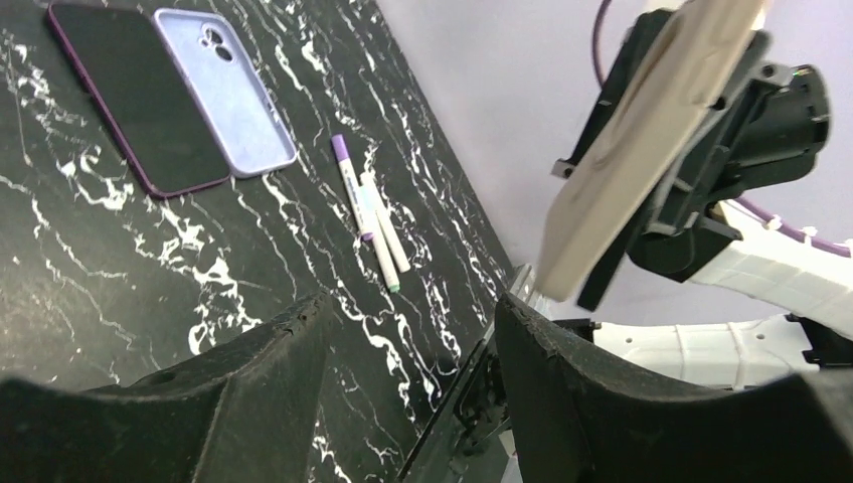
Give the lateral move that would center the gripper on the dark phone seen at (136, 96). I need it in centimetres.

Left: 20.5 cm.

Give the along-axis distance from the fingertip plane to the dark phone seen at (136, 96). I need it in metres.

0.204 m.

